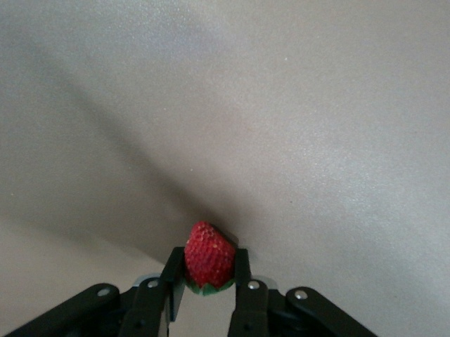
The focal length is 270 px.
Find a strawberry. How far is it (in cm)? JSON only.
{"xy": [209, 253], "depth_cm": 14.4}
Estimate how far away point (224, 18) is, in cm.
13.2
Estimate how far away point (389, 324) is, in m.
0.175
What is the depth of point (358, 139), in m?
0.147
